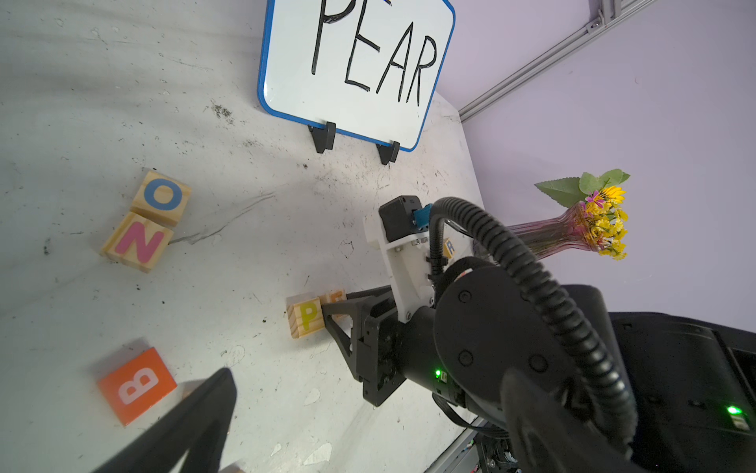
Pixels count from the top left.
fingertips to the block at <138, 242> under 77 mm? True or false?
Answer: false
